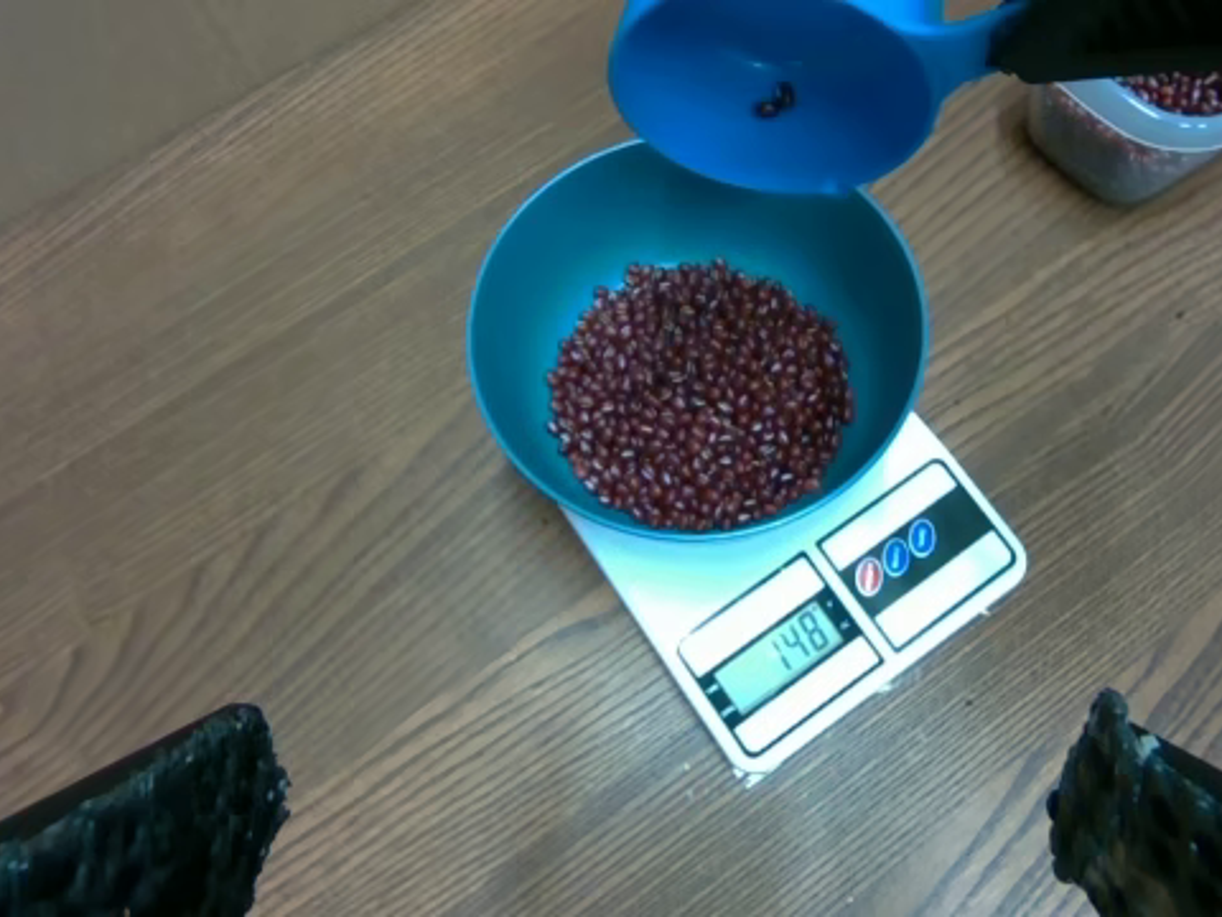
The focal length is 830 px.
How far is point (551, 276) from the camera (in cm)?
34.7
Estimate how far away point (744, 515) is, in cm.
32.6
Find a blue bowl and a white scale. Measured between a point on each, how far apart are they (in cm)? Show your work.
Blue bowl: pixel (625, 212), depth ≈ 35.1 cm
White scale: pixel (790, 612), depth ≈ 34.4 cm
Difference across the image ≈ 18.2 cm
Depth difference = 35.1 - 34.4 = 0.7 cm
Total distance = √(difference across the image² + depth difference²) = √(18.2² + 0.7²) = 18.2 cm
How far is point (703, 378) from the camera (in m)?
0.34
